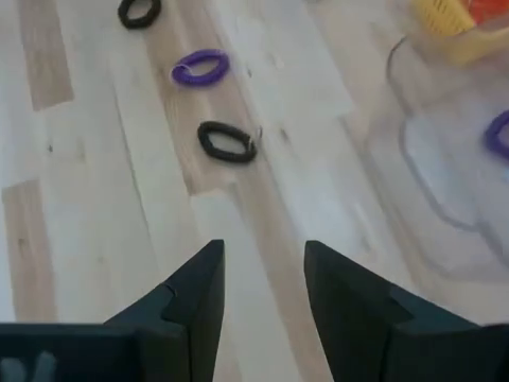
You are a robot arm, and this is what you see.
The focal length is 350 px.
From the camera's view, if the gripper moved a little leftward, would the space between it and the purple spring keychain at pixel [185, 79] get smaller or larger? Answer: Smaller
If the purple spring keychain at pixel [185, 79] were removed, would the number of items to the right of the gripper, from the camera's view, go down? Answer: No
